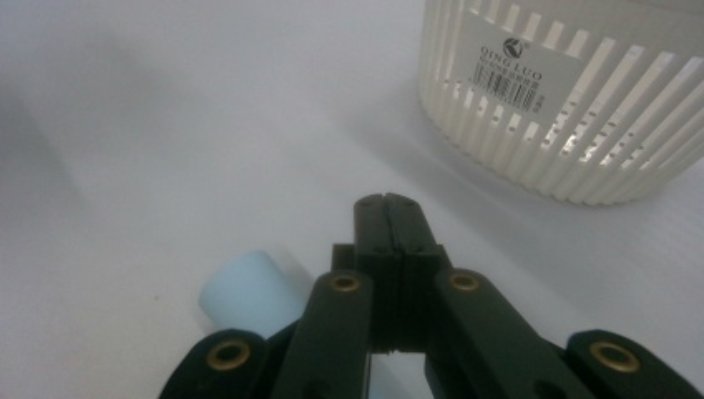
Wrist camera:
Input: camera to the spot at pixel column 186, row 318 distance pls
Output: 15 cm.
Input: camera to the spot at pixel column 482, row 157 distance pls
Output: 18 cm.
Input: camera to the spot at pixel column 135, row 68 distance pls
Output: 25 cm.
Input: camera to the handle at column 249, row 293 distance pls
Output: 14 cm.
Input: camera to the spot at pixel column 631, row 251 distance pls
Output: 16 cm.
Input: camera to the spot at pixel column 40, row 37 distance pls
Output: 27 cm.
